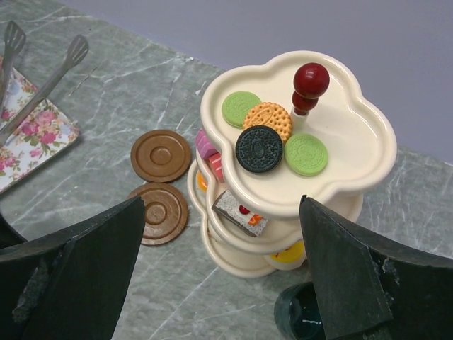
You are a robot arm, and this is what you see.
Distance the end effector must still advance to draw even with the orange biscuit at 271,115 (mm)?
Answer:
Estimated 135mm.
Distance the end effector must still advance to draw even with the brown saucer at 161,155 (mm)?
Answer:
Estimated 268mm.
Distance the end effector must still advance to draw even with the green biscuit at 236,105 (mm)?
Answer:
Estimated 161mm.
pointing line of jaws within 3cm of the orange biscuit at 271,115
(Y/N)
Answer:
N
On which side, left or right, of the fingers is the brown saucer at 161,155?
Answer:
Left for the brown saucer at 161,155.
